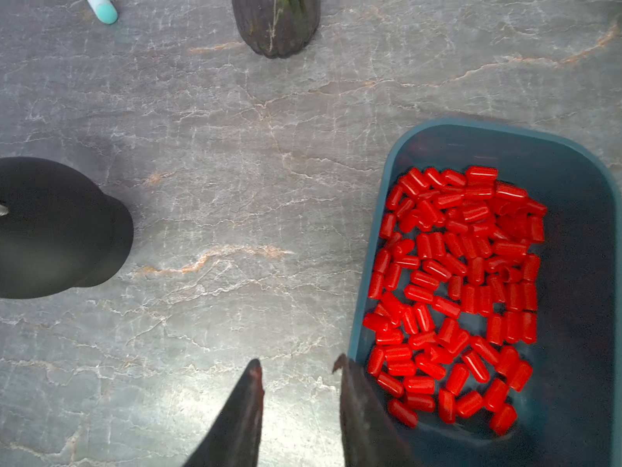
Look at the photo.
Figure out if the end effector must move up or down in its own image frame to point at the blue tray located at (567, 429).
Answer: down
State the lateral offset of the blue tray with respect to the gripper tips. Answer in cm.
Answer: right by 18.8cm
depth of the blue tray
Answer in cm.
Answer: 18.4cm
